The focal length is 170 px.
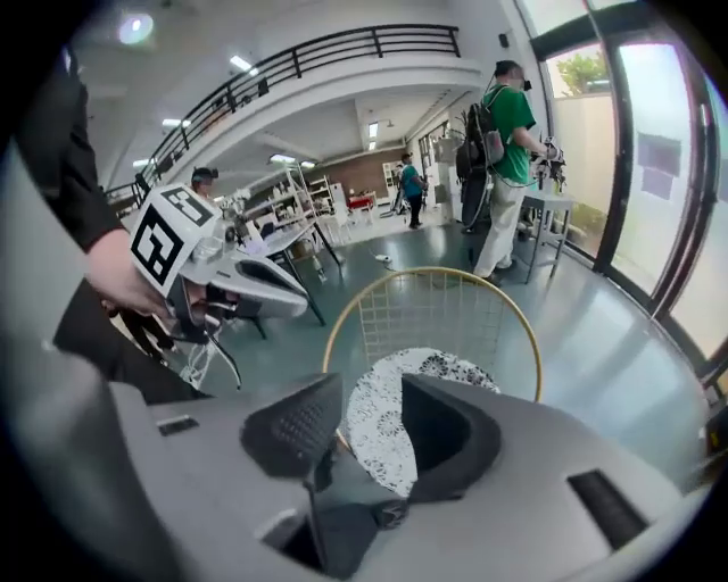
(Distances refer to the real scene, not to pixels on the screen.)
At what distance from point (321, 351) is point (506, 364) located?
1.24m

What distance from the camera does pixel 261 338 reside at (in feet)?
4.91

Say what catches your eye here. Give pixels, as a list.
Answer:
- cushion (455, 365)

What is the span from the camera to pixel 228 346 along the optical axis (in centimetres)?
148.9

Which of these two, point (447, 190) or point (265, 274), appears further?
point (447, 190)

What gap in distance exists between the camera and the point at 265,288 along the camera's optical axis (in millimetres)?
164

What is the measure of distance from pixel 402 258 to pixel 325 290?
3.404ft

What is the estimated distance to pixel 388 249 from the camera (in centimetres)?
254.5

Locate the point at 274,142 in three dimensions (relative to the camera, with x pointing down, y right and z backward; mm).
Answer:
(-3309, -2150, -2866)

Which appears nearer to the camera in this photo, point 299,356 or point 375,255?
point 299,356

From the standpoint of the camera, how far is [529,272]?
3.801 ft

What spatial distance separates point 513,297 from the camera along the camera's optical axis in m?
1.16

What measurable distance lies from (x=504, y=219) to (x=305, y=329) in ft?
6.07

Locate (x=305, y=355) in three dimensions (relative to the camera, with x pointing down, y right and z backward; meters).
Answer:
(0.508, -0.494, -1.218)

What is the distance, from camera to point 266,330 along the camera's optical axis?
5.157ft

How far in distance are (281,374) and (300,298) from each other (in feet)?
4.08

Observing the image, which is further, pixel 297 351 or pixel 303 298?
pixel 297 351

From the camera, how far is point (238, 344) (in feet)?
4.84
